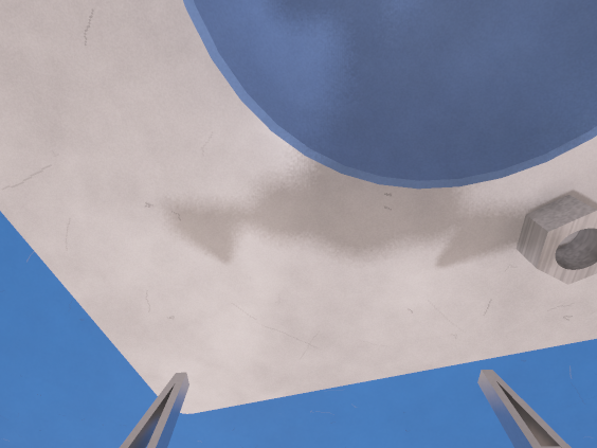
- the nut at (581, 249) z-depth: 14.7 centimeters
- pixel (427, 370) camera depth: 20.0 centimeters
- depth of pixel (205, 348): 20.3 centimeters
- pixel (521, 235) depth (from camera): 15.2 centimeters
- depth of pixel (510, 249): 15.8 centimeters
